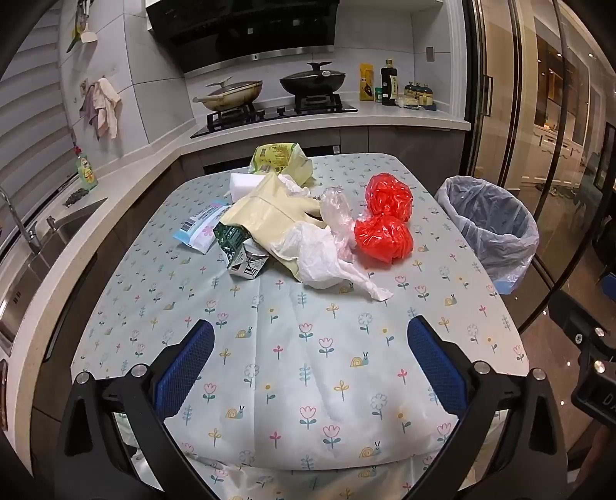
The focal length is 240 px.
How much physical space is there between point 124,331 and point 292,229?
30.8 cm

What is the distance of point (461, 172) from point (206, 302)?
4.146 feet

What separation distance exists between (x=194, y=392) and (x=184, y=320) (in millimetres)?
107

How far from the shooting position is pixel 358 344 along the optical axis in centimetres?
23.7

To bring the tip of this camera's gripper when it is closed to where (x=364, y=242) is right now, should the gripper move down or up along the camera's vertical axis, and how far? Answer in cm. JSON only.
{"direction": "up", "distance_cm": 4.4}

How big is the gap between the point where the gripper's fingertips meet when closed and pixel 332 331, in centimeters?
13.7

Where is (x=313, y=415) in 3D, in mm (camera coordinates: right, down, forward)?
(5, 157, 184)

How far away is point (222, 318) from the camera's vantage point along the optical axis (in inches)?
11.09

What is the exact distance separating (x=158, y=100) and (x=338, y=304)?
122.2cm

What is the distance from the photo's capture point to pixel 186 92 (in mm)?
1089

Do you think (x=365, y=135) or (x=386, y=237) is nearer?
(x=386, y=237)

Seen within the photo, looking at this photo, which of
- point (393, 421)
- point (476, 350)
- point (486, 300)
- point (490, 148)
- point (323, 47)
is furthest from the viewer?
point (323, 47)

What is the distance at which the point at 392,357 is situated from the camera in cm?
21.9

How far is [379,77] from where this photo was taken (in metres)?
1.133

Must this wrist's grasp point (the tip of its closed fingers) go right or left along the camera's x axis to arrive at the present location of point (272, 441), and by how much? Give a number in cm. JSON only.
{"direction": "left", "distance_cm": 3.4}

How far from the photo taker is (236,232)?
35.7cm

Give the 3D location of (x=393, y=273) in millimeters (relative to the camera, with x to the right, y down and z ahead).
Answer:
(114, 32, 304)

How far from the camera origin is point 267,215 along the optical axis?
30.3 cm

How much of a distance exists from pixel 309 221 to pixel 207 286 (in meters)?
0.177

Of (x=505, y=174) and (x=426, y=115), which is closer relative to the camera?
(x=505, y=174)

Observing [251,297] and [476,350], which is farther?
[251,297]

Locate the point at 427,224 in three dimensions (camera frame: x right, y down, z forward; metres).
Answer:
(0.205, -0.043, 0.371)

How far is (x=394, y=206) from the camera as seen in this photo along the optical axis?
0.322m

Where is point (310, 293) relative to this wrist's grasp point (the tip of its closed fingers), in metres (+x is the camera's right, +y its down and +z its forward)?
(0.003, 0.021, 0.168)

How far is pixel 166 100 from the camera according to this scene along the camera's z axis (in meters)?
0.878

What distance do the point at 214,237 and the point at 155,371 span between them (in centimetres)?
36.1

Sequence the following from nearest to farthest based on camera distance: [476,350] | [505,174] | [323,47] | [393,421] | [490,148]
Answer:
1. [393,421]
2. [476,350]
3. [505,174]
4. [490,148]
5. [323,47]
